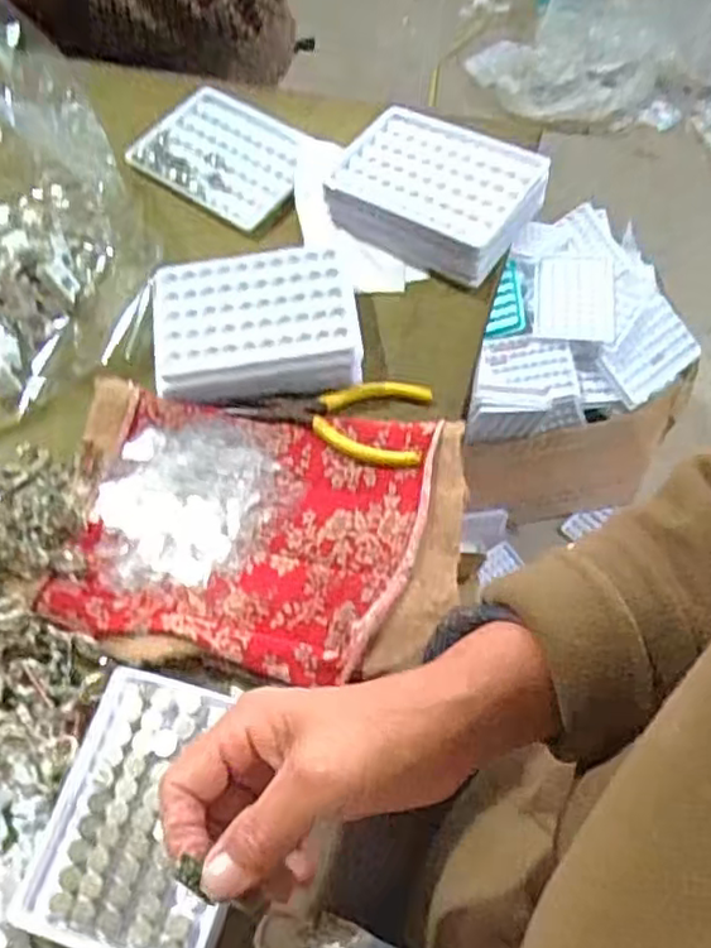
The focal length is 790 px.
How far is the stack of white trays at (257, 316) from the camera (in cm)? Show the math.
Opposite edges: (152, 330), (360, 330)
Actual size: about 13.3 cm
Apparent size = 360 - 152 = 208 px
Depth = focal length * actual size / apparent size = 790 * 13.3 / 208 = 50.5 cm
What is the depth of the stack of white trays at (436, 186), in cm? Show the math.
Opposite edges: (342, 153), (524, 229)
Actual size: about 13.5 cm
Apparent size = sqrt((524 - 342)^2 + (229 - 153)^2) = 197 px
Depth = focal length * actual size / apparent size = 790 * 13.5 / 197 = 54.1 cm
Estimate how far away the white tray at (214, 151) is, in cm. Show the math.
Opposite edges: (157, 121), (291, 198)
Actual size: about 11.6 cm
Apparent size = sqrt((291 - 157)^2 + (198 - 121)^2) = 155 px
Depth = focal length * actual size / apparent size = 790 * 11.6 / 155 = 59.1 cm
